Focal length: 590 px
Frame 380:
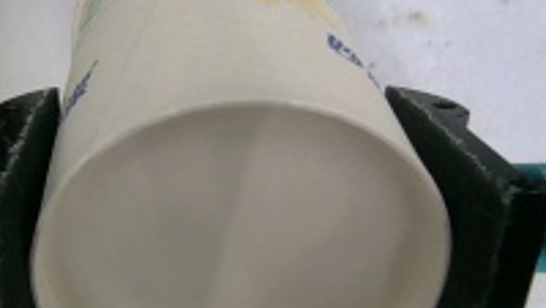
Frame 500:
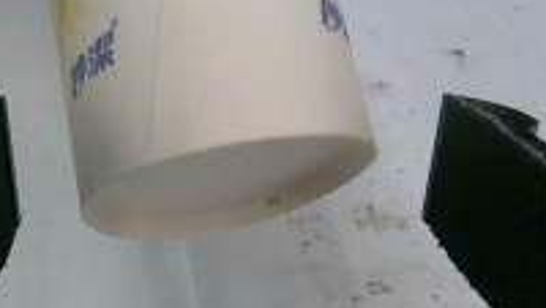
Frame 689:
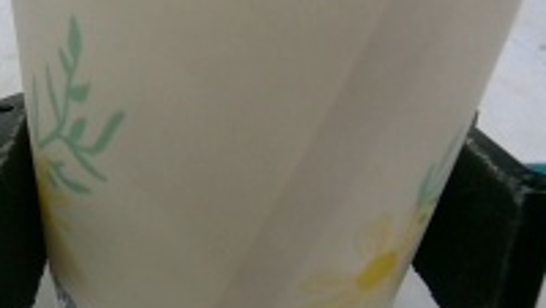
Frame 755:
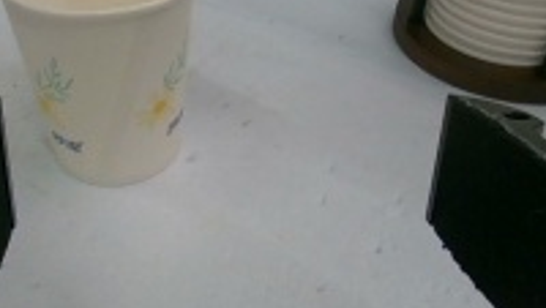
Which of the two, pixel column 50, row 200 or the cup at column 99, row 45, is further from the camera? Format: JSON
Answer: {"value": "pixel column 50, row 200"}
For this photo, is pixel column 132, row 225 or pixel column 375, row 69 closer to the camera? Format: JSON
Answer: {"value": "pixel column 132, row 225"}
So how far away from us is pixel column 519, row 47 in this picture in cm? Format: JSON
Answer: {"value_cm": 27.9}
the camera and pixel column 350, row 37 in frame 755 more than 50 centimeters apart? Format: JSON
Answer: {"value": false}
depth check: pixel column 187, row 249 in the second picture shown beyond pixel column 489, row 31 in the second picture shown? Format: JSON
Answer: {"value": false}
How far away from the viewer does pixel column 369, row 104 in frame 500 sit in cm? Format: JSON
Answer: {"value_cm": 29.1}
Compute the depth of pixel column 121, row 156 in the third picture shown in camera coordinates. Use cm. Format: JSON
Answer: {"value_cm": 6.3}
